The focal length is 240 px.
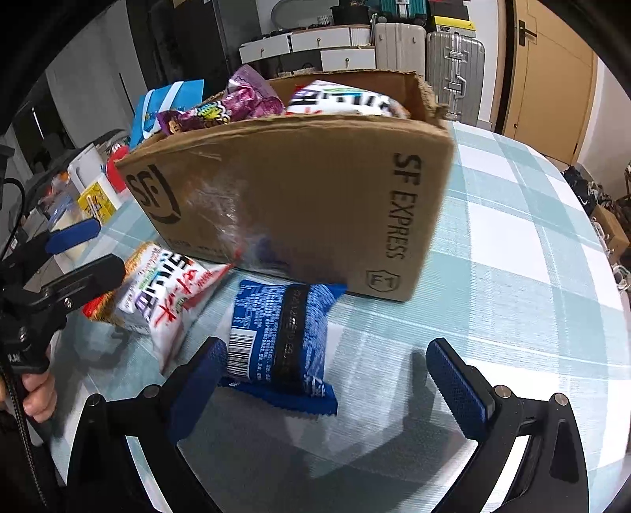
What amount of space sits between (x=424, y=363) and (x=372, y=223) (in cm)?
9.0

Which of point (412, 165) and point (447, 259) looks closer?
point (412, 165)

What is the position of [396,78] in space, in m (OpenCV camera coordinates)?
(0.062, -0.172, 0.159)

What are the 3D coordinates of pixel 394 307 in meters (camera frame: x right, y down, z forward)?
(0.044, 0.024, 0.155)

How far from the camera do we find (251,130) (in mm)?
81

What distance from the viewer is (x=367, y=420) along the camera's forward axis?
11.6 centimetres

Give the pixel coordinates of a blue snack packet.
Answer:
(280, 339)

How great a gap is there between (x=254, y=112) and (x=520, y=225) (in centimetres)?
27.3

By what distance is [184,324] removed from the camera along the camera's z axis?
0.465 ft

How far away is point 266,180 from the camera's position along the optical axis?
0.324 feet

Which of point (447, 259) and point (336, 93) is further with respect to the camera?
point (447, 259)

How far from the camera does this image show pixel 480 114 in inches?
56.55

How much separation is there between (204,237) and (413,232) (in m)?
0.138

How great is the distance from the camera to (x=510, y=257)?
0.167 m

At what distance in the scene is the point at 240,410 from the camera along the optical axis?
125 mm

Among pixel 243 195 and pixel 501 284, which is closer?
pixel 243 195

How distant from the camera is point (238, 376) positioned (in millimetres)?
114

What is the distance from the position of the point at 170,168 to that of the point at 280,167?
72mm

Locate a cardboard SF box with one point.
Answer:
[299, 205]
